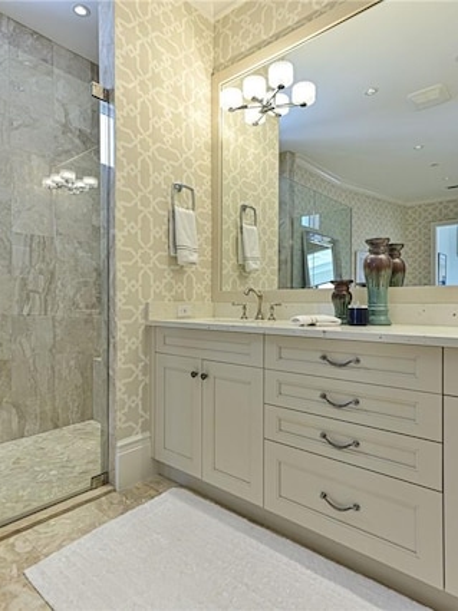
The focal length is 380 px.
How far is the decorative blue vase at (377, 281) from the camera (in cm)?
168.4
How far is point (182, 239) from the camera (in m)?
2.213
